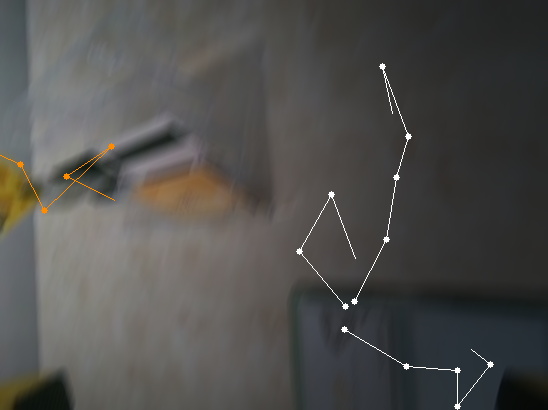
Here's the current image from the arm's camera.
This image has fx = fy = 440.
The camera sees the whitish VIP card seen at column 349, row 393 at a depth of 22 cm.
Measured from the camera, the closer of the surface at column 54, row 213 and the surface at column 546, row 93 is the surface at column 546, row 93.
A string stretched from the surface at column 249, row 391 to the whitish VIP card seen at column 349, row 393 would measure 9 cm.
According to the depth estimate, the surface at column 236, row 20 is 30 cm from the camera.
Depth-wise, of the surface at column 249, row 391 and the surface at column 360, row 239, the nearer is the surface at column 360, row 239.
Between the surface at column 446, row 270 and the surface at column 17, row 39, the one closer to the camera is the surface at column 446, row 270.
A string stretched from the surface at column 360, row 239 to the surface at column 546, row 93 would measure 11 cm.
